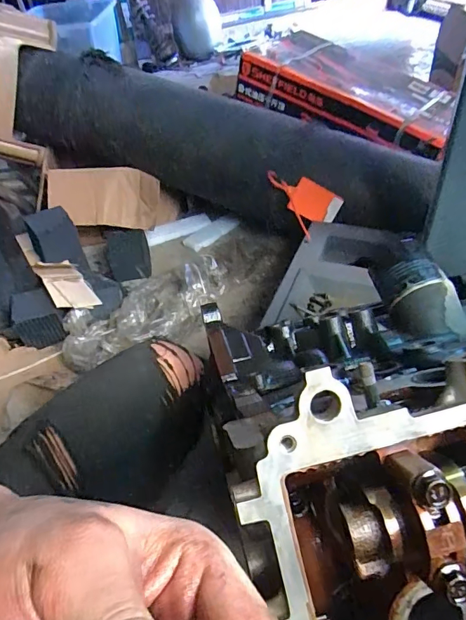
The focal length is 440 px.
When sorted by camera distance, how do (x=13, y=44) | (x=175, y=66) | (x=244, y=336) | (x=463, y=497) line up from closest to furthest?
(x=463, y=497), (x=244, y=336), (x=13, y=44), (x=175, y=66)

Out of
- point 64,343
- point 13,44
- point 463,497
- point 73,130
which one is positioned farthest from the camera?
point 73,130

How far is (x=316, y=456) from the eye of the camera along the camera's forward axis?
18.0 centimetres

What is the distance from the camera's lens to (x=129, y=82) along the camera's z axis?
46.06 inches

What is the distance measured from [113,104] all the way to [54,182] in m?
0.27

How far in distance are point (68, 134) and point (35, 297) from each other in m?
0.57

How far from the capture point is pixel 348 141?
109.4 cm

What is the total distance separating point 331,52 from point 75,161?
0.90 metres

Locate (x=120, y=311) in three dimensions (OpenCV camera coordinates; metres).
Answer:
(-0.264, 0.004, 1.047)

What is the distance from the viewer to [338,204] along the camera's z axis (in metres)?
1.02

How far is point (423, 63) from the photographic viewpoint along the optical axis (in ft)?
7.01

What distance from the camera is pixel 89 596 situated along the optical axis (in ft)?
0.36

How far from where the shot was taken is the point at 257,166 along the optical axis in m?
1.22

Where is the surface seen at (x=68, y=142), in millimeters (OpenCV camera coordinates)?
(-490, -499, 1318)

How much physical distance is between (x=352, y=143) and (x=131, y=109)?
603 mm

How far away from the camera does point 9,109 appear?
127.8cm

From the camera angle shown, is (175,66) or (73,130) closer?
(73,130)

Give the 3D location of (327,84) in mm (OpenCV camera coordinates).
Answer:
(268, -641, 1260)

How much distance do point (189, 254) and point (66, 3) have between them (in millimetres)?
1880

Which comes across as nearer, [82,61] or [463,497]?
[463,497]

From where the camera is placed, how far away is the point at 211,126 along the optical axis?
1190mm

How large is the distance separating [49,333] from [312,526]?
90.5 cm

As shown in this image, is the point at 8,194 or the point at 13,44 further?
the point at 8,194
